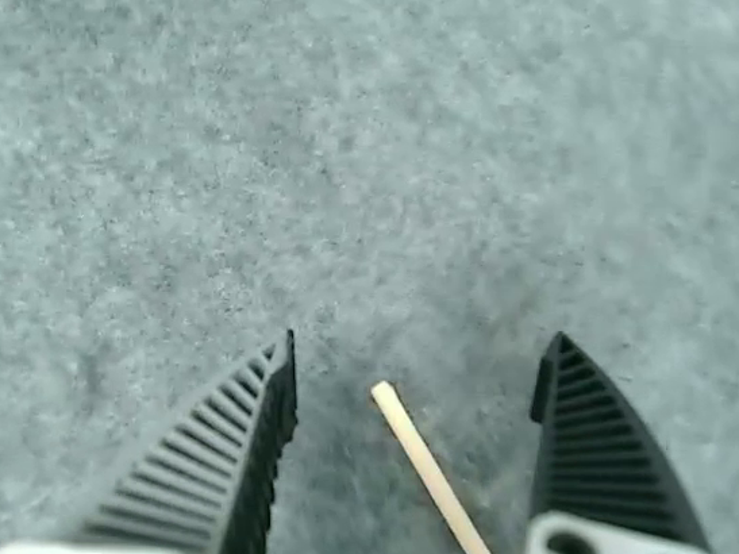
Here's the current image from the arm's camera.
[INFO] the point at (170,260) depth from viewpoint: 15.9cm
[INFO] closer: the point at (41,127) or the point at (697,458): the point at (41,127)
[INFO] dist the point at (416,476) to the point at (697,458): 8.8cm
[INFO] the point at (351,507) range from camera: 15.6cm
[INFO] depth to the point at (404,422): 16.0cm
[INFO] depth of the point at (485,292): 17.9cm
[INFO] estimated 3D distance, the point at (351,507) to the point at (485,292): 7.0cm
